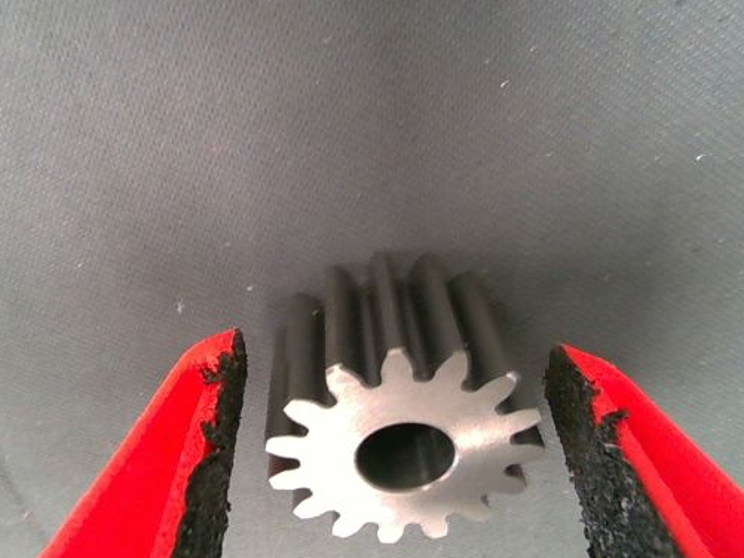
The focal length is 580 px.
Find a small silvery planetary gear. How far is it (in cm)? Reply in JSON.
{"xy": [379, 459], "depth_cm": 8.6}
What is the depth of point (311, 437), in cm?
7.7
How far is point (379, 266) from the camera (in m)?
0.092
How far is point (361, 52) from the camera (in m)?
0.078
